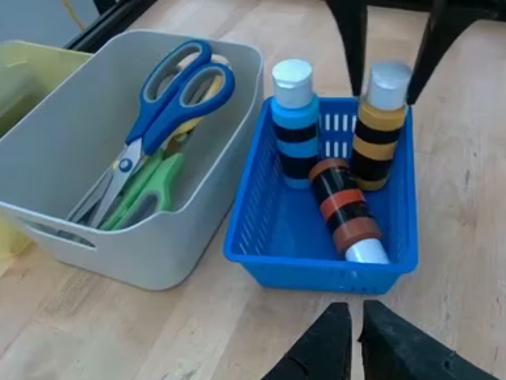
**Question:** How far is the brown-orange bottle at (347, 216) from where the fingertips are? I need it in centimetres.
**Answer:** about 18.4 centimetres

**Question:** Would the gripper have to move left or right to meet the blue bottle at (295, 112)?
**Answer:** left

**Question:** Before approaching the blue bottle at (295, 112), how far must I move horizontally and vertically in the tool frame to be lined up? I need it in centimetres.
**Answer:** left 2.3 centimetres and up 3.9 centimetres

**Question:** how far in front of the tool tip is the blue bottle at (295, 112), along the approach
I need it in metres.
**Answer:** about 0.204 metres

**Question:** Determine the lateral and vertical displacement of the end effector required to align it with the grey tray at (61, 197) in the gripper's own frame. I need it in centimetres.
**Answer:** left 21.0 centimetres and down 2.6 centimetres

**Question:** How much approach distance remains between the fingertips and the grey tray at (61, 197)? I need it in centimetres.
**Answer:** about 22.8 centimetres

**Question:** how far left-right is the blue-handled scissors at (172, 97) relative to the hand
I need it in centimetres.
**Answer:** left 11.9 centimetres

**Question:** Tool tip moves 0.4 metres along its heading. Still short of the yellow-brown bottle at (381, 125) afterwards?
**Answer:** no

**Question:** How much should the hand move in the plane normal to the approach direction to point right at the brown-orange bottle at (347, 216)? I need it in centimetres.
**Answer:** right 1.3 centimetres and down 2.8 centimetres

